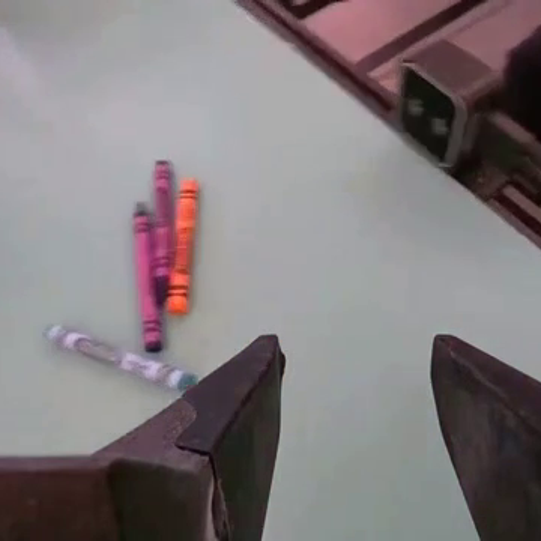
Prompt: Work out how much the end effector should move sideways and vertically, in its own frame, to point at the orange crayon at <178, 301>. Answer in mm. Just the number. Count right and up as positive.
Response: -74, -35

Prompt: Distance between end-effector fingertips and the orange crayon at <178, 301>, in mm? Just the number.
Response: 142

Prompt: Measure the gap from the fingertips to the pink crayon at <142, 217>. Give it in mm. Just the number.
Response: 188

